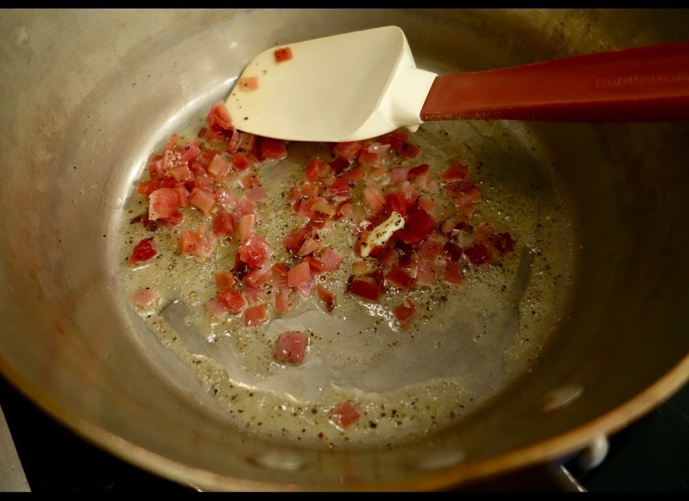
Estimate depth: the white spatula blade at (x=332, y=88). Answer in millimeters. About 318 mm.
